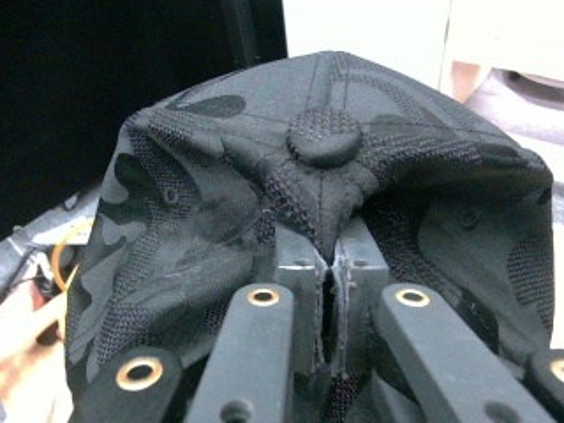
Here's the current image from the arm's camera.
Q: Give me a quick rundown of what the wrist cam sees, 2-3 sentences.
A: A dark camo-patterned cap fills most of the view, with the gripper fingers closed on its fabric just below the crown. The background has a black area at upper left and white surfaces at upper right. Some blurry clutter, including a yellow-orange curved strip, shows at the left edge.
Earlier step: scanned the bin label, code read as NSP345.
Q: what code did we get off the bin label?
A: NSP345
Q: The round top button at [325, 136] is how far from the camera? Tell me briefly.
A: That's 0.10 metres.
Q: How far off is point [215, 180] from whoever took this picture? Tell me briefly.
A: The depth is 0.12 metres.
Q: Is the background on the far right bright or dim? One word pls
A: Bright
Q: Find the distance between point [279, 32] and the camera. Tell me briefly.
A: It's 1.43 metres away.
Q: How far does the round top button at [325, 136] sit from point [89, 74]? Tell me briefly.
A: Somewhere around 1.56 metres.
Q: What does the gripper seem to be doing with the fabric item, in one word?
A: Grasping
